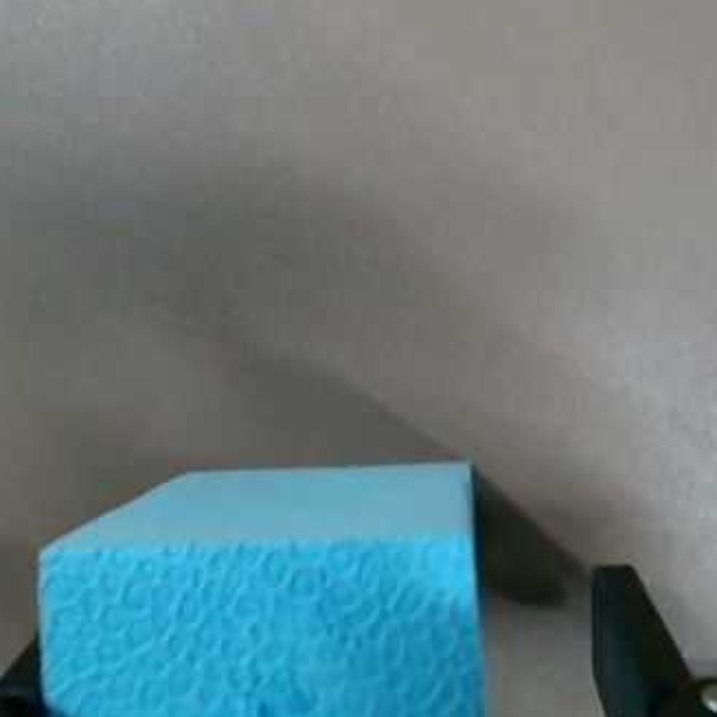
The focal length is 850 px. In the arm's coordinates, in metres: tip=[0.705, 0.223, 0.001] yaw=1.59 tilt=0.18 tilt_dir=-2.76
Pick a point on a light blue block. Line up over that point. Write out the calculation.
Light blue block: at (262, 632)
Where the gripper would land: (363, 584)
Gap right in the picture ~ -0.005 m
Gap up in the picture ~ 0.011 m, after correcting for the viewing angle (in raw pixels, the point is below the landing spot)
Picture right, in the arm's axes = (cos(yaw), sin(yaw)) = (cos(1.59), sin(1.59)) = (-0.019, 1.000)
Picture up, in the arm's axes = (-sin(yaw), cos(yaw)) = (-1.000, -0.019)
Move = gap right * picture right + gap up * picture up = -0.005 * (-0.019, 1.000) + 0.011 * (-1.000, -0.019) = (-0.011, -0.005) m
Goal = tip + move = (0.705, 0.223) + (-0.011, -0.005) = (0.694, 0.218) m
Length of the move = sqrt((-0.011)**2 + (-0.005)**2) = 0.012 m
Lined up to begin with (within 0.02 m)? 0.012 < 0.02, so yes
